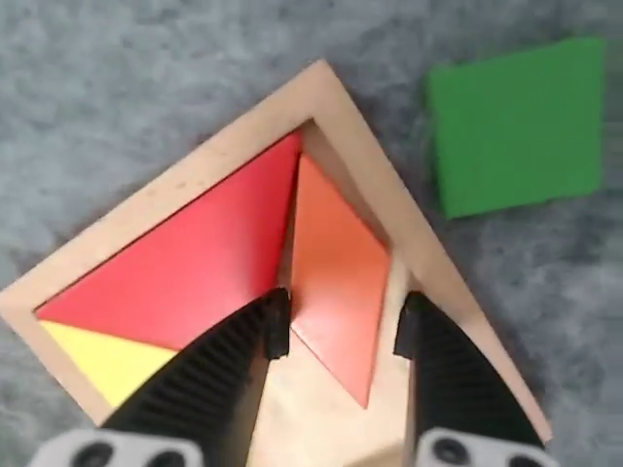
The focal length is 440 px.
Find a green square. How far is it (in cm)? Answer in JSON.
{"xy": [516, 121], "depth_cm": 10.1}
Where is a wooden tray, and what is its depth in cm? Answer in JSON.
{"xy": [176, 191], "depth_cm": 11.7}
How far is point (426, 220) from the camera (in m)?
0.120
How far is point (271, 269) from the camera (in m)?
0.122
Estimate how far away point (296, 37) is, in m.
0.111
